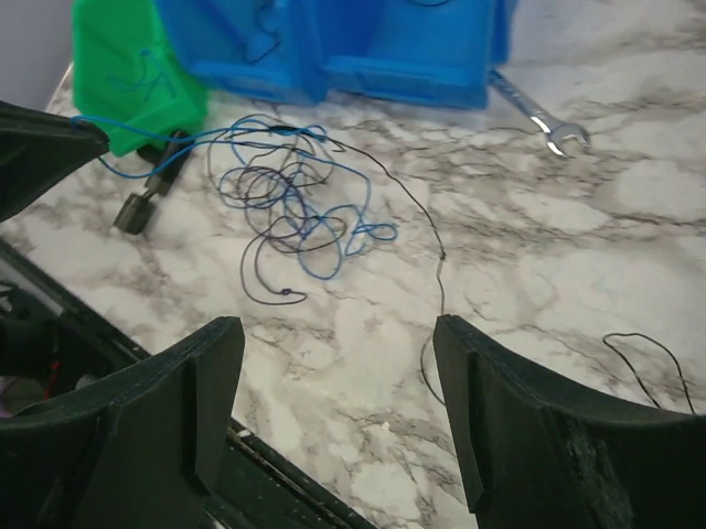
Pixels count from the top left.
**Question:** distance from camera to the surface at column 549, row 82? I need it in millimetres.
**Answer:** 364 millimetres

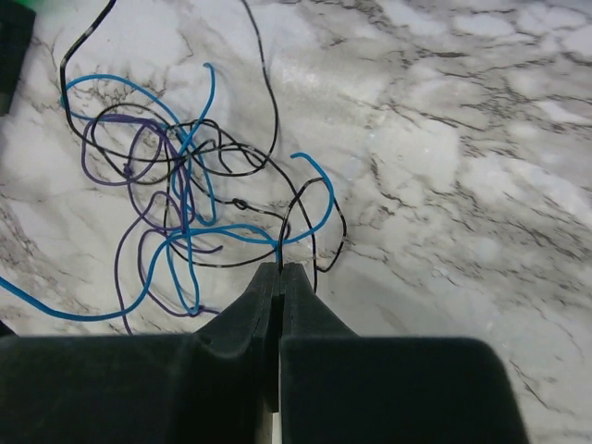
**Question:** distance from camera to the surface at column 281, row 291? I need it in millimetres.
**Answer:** 108 millimetres

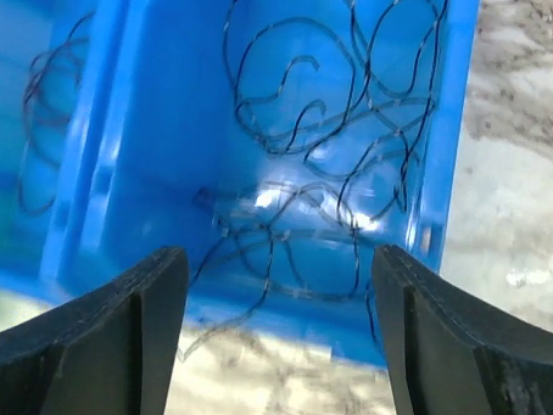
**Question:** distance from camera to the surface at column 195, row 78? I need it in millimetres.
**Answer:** 261 millimetres

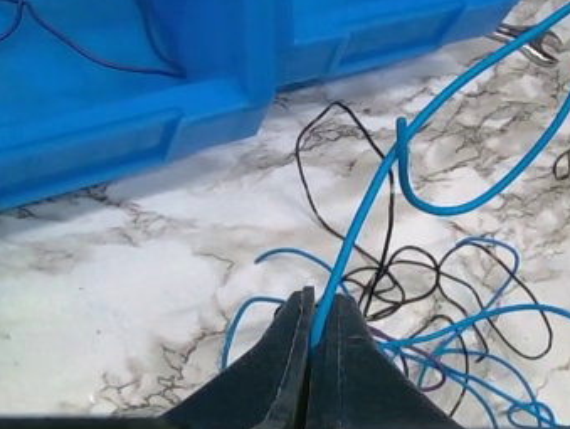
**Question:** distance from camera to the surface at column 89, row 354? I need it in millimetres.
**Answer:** 263 millimetres

